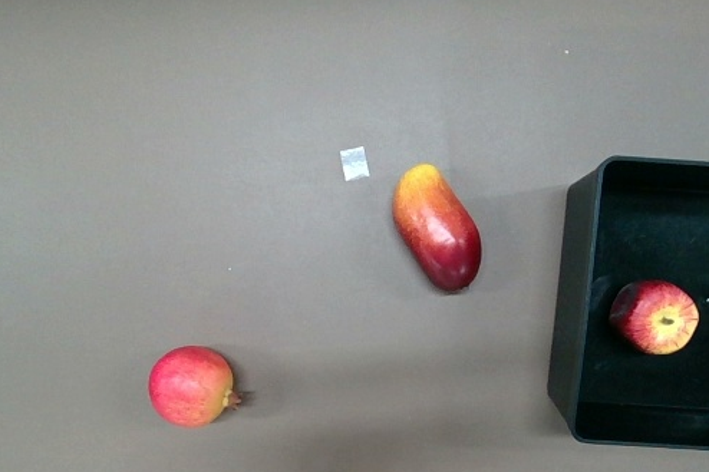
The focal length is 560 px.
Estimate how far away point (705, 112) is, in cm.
53.2
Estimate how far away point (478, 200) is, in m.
0.55
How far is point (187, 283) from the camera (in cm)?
56.2
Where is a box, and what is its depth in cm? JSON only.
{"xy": [573, 324], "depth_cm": 48.7}
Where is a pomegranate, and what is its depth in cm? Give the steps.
Location: (191, 386)
Edges: (150, 401), (233, 372)
Size in the image = √((233 - 150)² + (401 - 372)²) = 88 px
Physical size ≈ 7.9 cm
Distance from the camera = focal length × physical size / size in the image = 560 × 7.9 / 88 = 50.3 cm
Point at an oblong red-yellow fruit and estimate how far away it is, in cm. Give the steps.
Location: (438, 230)
Edges: (402, 177), (471, 281)
Size in the image = √((471 - 402)² + (281 - 177)²) = 125 px
Physical size ≈ 11.4 cm
Distance from the camera = focal length × physical size / size in the image = 560 × 11.4 / 125 = 51.1 cm
